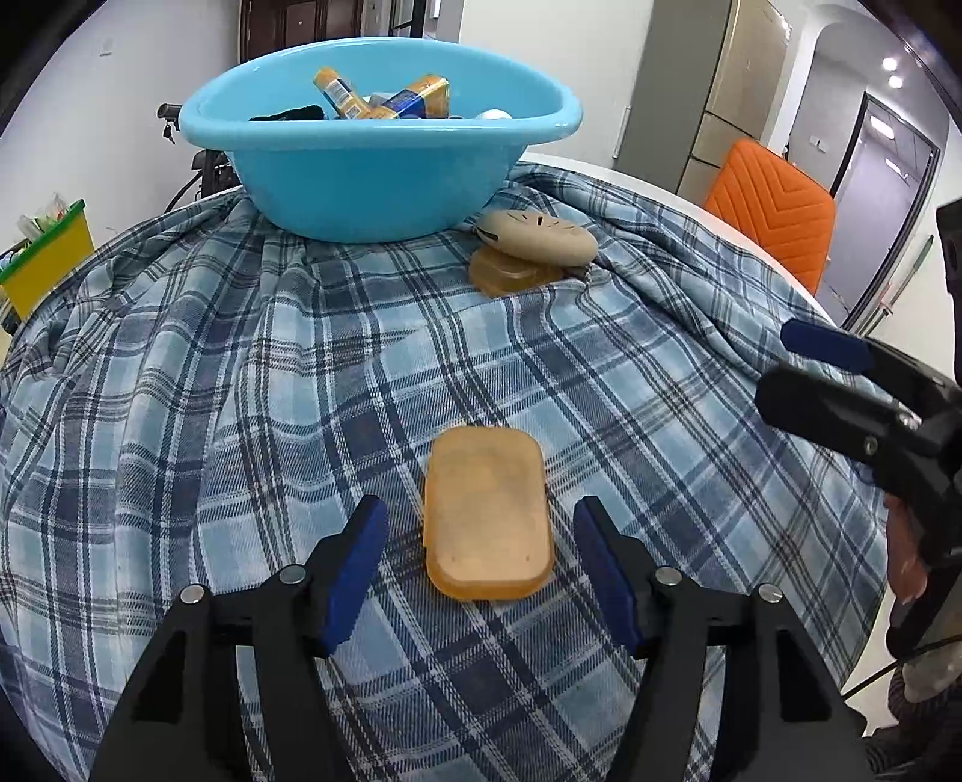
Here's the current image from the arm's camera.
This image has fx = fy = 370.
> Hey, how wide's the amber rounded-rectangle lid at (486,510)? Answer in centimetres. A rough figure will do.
Around 4cm, I'd say.
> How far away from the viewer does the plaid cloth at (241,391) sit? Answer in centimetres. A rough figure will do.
Roughly 13cm from the viewpoint.
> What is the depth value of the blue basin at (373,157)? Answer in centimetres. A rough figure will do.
The camera is 15cm from the blue basin at (373,157).
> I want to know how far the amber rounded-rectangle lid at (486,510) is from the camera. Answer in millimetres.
About 113mm from the camera.
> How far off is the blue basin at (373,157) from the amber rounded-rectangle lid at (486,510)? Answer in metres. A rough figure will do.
Close to 0.17m.
